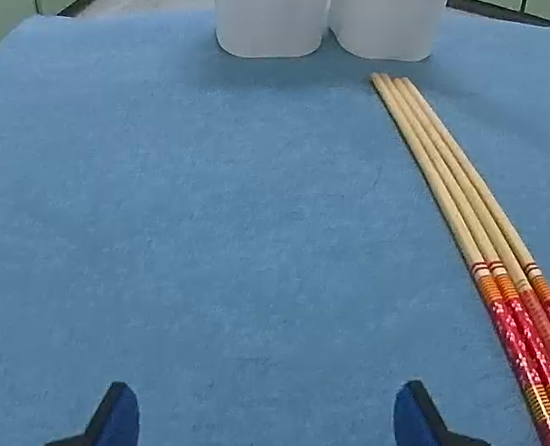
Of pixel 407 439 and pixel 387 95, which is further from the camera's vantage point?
pixel 387 95

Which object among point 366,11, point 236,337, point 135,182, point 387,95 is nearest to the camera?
point 236,337

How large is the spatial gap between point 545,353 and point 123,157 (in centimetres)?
19.2

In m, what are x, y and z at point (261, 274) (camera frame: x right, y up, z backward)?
(-0.005, -0.018, -0.181)

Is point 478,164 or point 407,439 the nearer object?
point 407,439

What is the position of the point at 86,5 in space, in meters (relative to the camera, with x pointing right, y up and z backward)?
(-0.738, 0.879, -1.850)

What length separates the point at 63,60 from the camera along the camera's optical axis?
0.31 m

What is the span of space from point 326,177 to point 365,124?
0.05 metres

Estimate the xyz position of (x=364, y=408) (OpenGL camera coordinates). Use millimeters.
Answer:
(26, -54, -144)

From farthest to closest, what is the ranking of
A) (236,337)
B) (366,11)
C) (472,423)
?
1. (366,11)
2. (236,337)
3. (472,423)

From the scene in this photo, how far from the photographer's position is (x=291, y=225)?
0.656 ft

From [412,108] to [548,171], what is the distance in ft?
0.25

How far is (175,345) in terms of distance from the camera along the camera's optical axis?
15.9 centimetres

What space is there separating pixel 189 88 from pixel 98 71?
6.6 centimetres

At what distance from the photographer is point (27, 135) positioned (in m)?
0.24

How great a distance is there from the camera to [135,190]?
0.700 ft

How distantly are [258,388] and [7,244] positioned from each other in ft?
0.38

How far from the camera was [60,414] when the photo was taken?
0.454ft

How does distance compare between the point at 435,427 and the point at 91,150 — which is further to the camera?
the point at 91,150

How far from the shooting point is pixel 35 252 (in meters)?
0.19

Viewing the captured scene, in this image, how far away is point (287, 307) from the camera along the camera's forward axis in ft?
0.56

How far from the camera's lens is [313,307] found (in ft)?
0.56

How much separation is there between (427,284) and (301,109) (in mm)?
123
